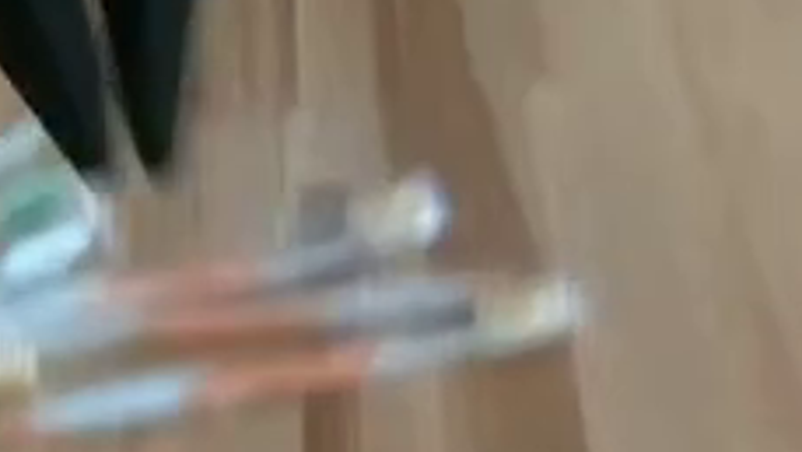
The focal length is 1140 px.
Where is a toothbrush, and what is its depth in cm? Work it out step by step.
Location: (523, 317)
Opposite edges: (10, 426), (583, 306)
Size in the image = sqrt((583 - 10)**2 + (426 - 306)**2) = 585 px
Real size ~ 18.9 cm
Depth = focal length * real size / size in the image = 1140 * 18.9 / 585 = 36.8 cm
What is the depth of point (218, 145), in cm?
43.1
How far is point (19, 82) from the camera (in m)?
0.196
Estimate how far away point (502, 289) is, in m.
0.387
